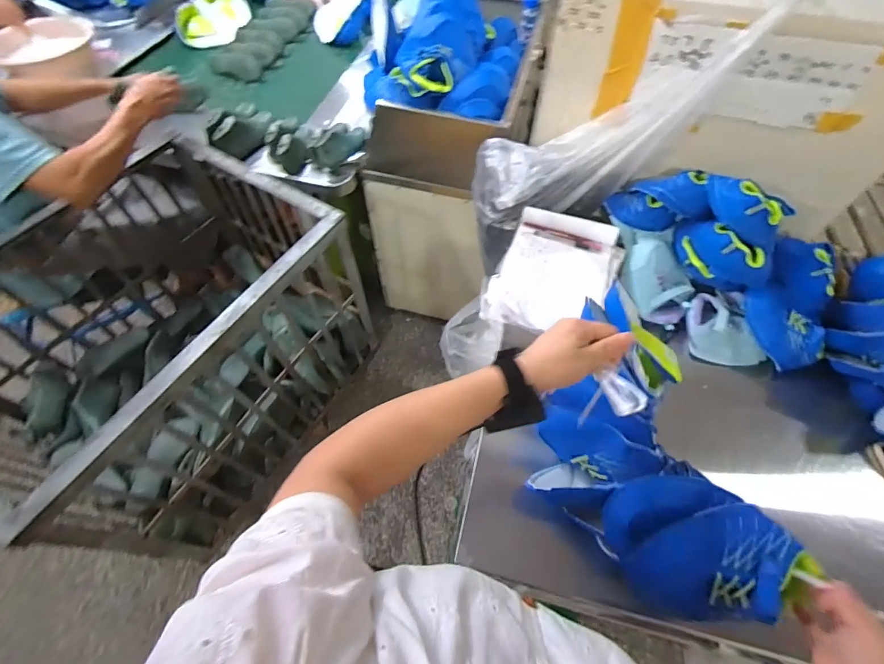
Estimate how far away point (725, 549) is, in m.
0.496
